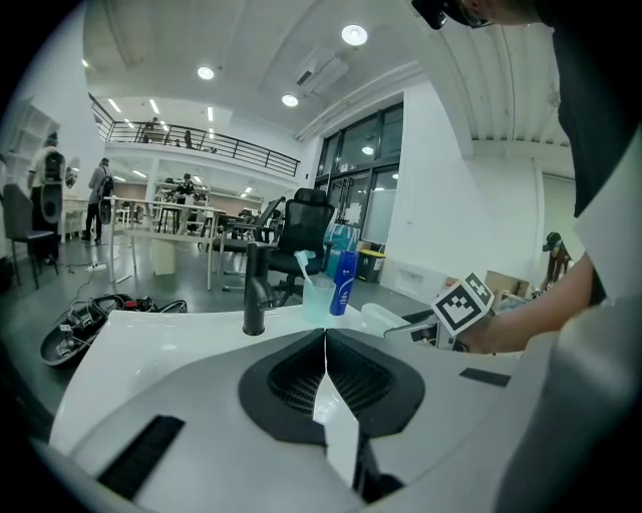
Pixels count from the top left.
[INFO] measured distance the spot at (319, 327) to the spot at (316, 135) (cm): 647
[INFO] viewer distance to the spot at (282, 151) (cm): 508
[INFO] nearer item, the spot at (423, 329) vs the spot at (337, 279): spot at (423, 329)
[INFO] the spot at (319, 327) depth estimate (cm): 33
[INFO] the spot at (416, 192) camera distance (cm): 220
